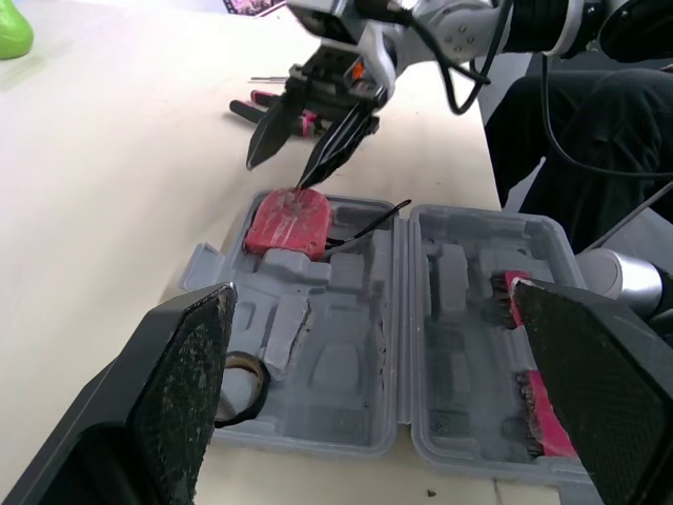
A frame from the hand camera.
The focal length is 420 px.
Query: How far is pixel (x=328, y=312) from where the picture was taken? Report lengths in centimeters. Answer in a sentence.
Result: Along the camera's viewing axis, pixel (x=328, y=312) is 25.9cm out.
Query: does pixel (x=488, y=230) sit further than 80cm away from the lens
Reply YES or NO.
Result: NO
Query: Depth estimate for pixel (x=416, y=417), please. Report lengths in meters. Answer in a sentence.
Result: Relative to the camera, pixel (x=416, y=417) sits at a depth of 0.202m.
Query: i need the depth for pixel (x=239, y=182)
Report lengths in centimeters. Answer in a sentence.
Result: The distance from the camera to pixel (x=239, y=182) is 36.3cm.
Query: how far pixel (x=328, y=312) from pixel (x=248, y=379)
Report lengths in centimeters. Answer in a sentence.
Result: The distance from pixel (x=328, y=312) to pixel (x=248, y=379) is 6.4cm.
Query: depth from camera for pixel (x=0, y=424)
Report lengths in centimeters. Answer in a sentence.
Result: The camera sees pixel (x=0, y=424) at a depth of 21.1cm.
